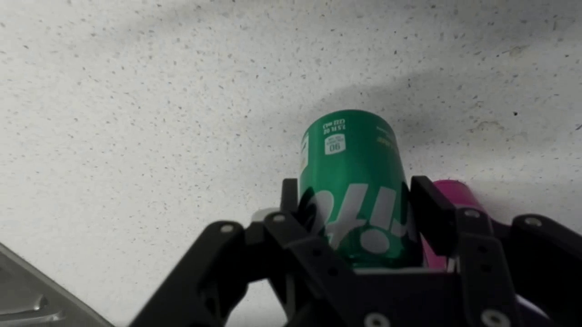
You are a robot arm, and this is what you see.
What's the range from the camera to the spot at pixel (210, 163)?
30.4 cm
Tell me the distance between the green sprite can located at (354, 159) and the spot at pixel (210, 163).
17.8 cm
How much distance separates the camera from the spot at pixel (308, 165)?
17.2 cm
Let me know the depth of the spot at pixel (497, 142).
27.5 cm
How far into the scene is the green sprite can located at (354, 159), counting from the camera?
15.9 cm
Depth to the spot at pixel (48, 206), please.
35.4 cm
Give me the range from the camera to the spot at pixel (53, 186).
33.3 cm
